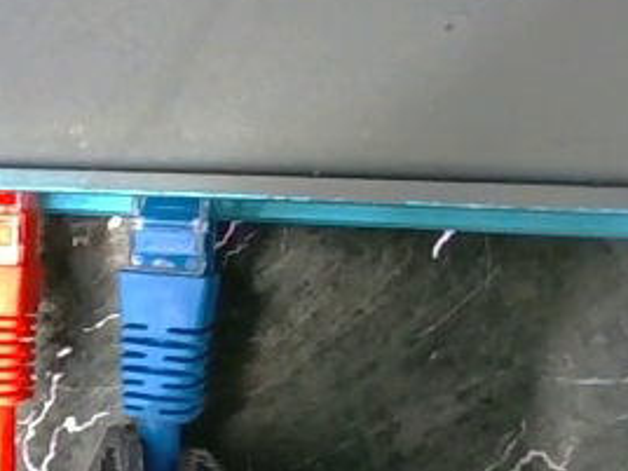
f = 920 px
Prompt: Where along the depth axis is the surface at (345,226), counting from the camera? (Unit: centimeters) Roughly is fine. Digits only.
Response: 14

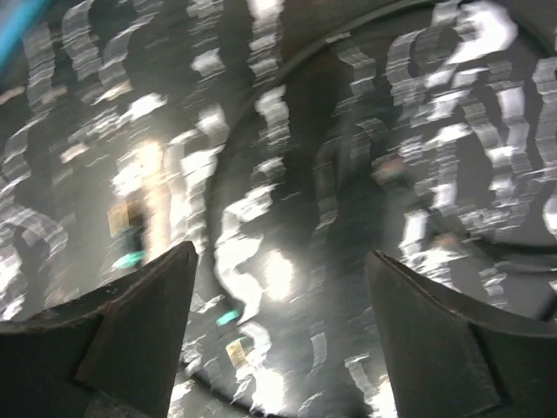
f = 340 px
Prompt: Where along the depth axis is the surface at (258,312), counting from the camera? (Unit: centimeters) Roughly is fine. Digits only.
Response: 24

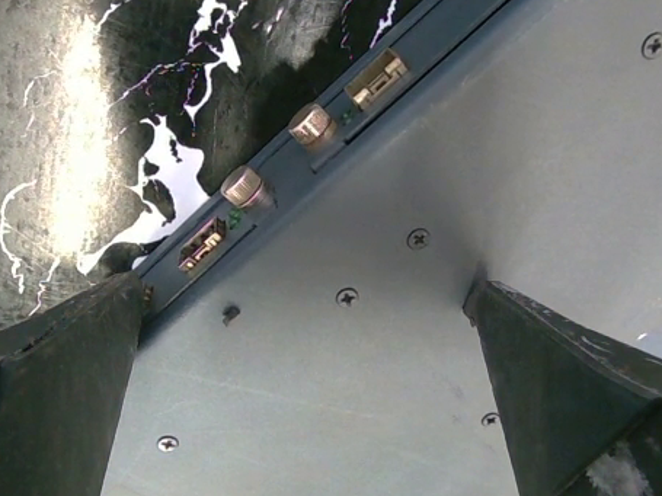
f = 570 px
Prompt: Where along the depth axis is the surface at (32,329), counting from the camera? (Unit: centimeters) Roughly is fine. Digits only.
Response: 10

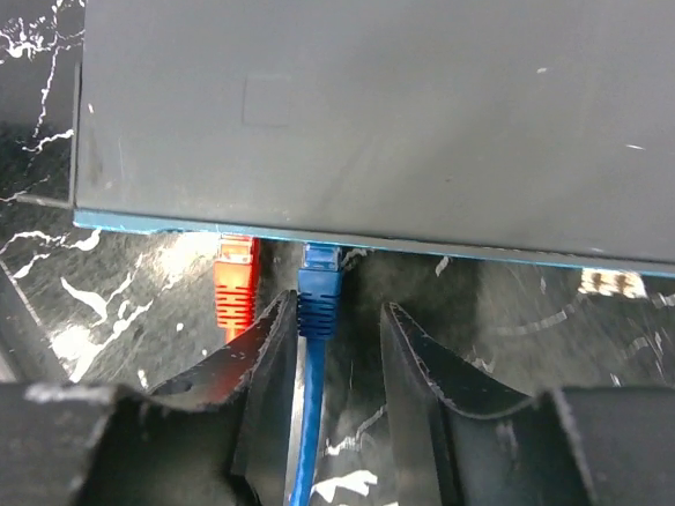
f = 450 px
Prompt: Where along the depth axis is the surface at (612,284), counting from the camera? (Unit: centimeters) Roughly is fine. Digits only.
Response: 15

